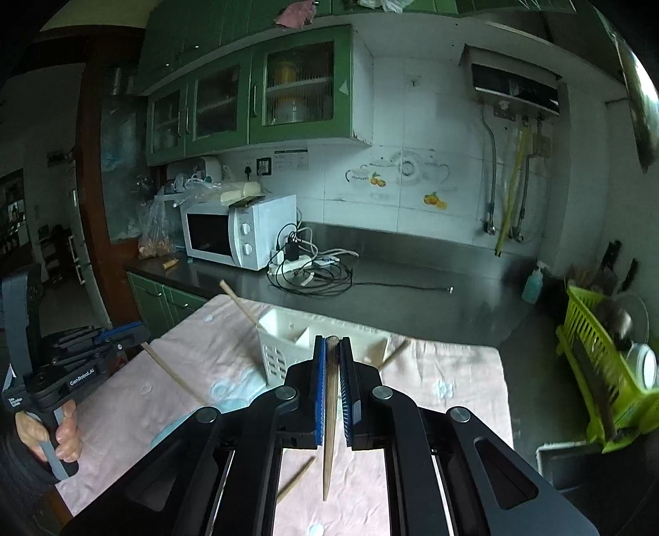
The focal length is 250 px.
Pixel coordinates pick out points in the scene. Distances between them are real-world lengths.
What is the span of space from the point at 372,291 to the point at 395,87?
0.817 meters

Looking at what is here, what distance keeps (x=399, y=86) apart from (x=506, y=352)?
1004 millimetres

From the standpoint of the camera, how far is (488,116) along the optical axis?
2.242ft

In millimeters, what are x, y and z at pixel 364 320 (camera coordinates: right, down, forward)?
(95, 106, 667)

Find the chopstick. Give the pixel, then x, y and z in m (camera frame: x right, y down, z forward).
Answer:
(173, 373), at (-0.309, 0.186, 0.412)

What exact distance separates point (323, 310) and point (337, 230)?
50.6 cm

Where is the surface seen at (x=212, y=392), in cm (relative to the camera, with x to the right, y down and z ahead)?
(-21.6, 20.9, 40.5)

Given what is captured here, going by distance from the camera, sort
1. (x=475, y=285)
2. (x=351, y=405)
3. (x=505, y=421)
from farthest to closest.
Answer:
(x=475, y=285)
(x=505, y=421)
(x=351, y=405)

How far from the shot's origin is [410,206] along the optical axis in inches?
38.14

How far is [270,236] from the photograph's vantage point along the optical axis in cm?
92.0

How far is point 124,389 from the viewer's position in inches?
14.24

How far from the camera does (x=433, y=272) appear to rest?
3.159 feet

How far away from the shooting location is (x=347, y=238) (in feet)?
3.628

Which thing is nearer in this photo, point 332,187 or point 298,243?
point 298,243

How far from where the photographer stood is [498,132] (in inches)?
27.28

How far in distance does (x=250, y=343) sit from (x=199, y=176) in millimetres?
944

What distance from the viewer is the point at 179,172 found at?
1095mm

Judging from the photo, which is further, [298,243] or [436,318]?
[298,243]
